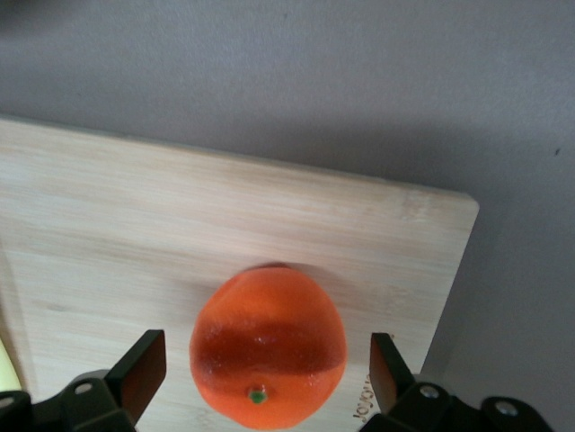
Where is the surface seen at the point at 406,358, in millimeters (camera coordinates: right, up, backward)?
(69, -82, -206)

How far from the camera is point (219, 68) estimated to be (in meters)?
0.17

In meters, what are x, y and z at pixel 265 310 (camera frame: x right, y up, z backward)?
(-0.011, -0.039, -0.150)

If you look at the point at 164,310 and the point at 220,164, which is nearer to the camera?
the point at 220,164

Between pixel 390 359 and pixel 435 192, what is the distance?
8.9 centimetres

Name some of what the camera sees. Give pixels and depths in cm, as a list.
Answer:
- orange [268, 346]: 14.5 cm

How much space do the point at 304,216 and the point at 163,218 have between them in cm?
7.5

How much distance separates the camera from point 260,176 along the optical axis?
17.5 cm

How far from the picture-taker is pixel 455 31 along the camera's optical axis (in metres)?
0.16

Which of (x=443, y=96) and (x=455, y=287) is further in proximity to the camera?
(x=455, y=287)

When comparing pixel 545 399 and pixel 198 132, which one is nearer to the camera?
pixel 198 132

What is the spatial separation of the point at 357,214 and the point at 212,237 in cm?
7.7

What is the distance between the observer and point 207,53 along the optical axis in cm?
16.9

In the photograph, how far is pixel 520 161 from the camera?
17.7 cm

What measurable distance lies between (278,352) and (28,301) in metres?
0.17

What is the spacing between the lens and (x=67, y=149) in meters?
0.18

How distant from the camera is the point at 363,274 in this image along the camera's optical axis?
0.621 feet

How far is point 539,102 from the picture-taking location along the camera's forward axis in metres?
0.17
